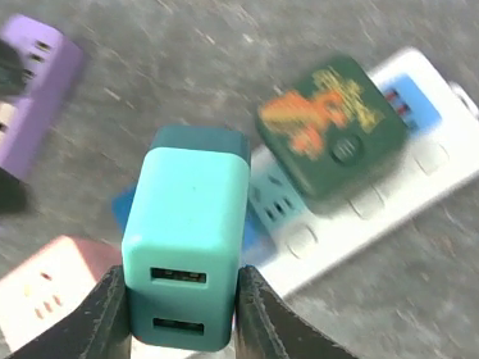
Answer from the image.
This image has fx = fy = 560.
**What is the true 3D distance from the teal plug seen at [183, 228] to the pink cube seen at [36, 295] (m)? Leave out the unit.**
0.193

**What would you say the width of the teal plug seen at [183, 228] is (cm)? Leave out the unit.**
2.5

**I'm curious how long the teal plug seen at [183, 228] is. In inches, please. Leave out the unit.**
2.2

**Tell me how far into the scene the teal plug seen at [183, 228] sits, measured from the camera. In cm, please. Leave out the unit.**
11.9

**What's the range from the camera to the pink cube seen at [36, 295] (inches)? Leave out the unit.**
11.5

